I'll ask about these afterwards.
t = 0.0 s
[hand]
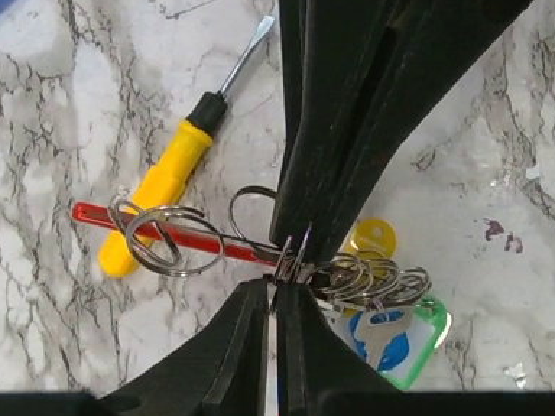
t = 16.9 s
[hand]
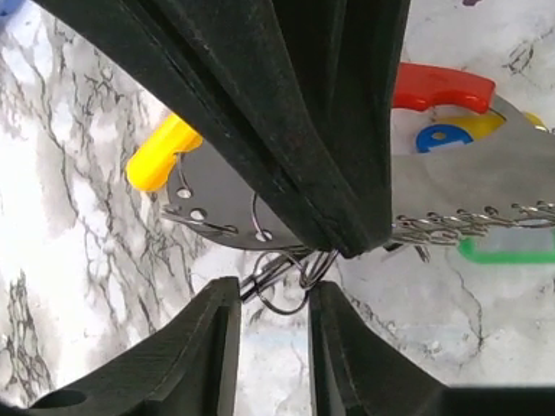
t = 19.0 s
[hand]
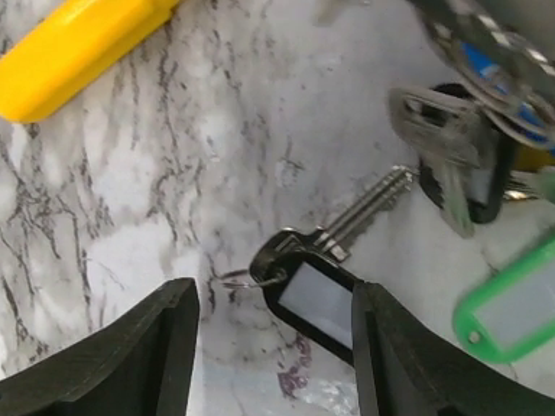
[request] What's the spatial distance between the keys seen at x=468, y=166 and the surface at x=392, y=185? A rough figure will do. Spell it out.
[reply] Three centimetres.
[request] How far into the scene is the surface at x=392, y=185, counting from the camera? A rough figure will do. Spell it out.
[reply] Fifteen centimetres.
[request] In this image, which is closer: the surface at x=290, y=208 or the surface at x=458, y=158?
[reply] The surface at x=458, y=158.
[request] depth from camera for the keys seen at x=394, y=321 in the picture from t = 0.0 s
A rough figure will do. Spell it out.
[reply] Twenty-six centimetres.
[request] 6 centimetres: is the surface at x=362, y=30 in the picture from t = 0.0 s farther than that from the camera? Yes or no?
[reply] Yes.
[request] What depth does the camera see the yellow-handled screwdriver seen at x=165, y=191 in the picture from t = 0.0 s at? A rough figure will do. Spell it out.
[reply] Twenty-seven centimetres.
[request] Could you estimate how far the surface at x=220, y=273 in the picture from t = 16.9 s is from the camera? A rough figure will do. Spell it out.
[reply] Twenty-six centimetres.
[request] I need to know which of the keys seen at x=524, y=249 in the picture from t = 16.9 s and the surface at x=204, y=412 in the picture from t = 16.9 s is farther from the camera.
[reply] The keys seen at x=524, y=249 in the picture from t = 16.9 s.
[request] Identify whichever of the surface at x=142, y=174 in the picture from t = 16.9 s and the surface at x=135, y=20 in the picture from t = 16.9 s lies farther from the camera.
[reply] The surface at x=142, y=174 in the picture from t = 16.9 s.
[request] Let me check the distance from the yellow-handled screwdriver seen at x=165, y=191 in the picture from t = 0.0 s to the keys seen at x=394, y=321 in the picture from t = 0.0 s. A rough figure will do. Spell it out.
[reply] Twelve centimetres.
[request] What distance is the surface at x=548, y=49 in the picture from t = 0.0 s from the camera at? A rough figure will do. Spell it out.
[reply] Twenty-seven centimetres.
